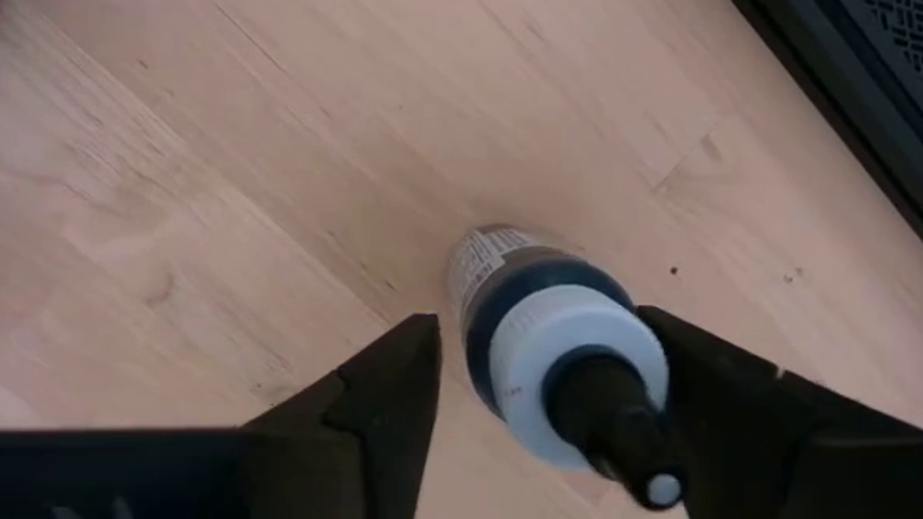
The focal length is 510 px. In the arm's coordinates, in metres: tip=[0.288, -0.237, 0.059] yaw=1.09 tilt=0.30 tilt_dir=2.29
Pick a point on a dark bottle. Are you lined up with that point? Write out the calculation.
Dark bottle: pixel (544, 323)
Spot straight below the gripper: (539, 324)
Gap right in the image ≈ -0.007 m
Gap up in the image ≈ 0.009 m
Image right, in the arm's axes = (cos(yaw), sin(yaw)) = (cos(1.09), sin(1.09)) = (0.462, 0.887)
Image up, in the arm's axes = (-sin(yaw), cos(yaw)) = (-0.887, 0.462)
Move = gap right × image right + gap up × image up = -0.007 × (0.462, 0.887) + 0.009 × (-0.887, 0.462) = (-0.011, -0.002) m
Goal = tip + move = (0.288, -0.237) + (-0.011, -0.002) = (0.277, -0.239) m
Length of the move = √((-0.011)² + (-0.002)²) = 0.011 m
Lined up (within 0.02 m)? 0.011 < 0.02, so yes
